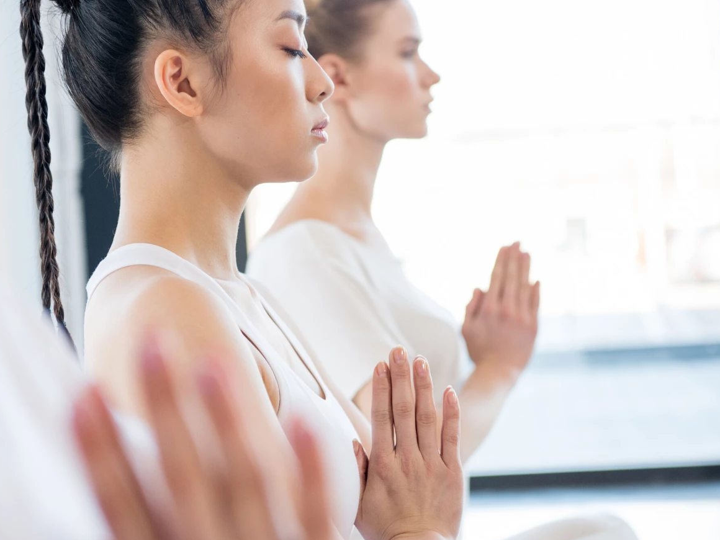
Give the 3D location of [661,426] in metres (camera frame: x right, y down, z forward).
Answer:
(1.03, 0.54, 3.46)

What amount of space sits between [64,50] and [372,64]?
0.76 meters

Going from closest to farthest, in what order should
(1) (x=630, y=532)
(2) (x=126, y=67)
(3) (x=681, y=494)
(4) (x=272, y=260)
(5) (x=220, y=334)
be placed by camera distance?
(5) (x=220, y=334), (2) (x=126, y=67), (1) (x=630, y=532), (4) (x=272, y=260), (3) (x=681, y=494)

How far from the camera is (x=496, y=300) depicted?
5.24 ft

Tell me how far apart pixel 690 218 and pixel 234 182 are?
2.54 meters

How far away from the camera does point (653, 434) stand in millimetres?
3463

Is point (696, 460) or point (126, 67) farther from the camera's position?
point (696, 460)

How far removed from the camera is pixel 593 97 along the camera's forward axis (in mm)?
3292

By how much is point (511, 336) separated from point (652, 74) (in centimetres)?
194

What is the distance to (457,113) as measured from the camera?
10.9 ft

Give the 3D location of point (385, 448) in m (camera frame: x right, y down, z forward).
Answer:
(0.02, 0.16, 0.89)

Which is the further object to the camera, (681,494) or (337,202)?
(681,494)

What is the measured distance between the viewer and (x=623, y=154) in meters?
3.33

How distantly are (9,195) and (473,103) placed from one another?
1.64 m

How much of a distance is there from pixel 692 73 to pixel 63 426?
3.19 metres

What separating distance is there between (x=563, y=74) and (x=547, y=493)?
1.41 m

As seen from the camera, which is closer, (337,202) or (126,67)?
(126,67)

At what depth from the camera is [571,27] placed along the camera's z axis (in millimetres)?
3230

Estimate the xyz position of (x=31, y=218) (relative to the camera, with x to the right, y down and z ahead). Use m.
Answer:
(-0.85, -0.13, 2.45)

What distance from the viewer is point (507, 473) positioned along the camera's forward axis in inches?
136

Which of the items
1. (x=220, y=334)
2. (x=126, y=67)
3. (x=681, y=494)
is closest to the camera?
(x=220, y=334)

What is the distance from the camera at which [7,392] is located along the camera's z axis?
0.36 meters

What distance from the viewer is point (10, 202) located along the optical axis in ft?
7.65
